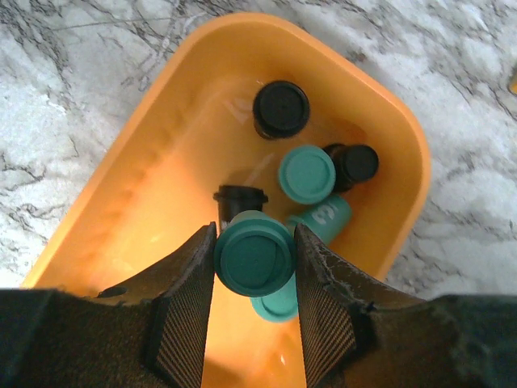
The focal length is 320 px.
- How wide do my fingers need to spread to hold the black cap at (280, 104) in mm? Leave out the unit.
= 35
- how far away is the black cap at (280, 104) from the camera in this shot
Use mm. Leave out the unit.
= 194
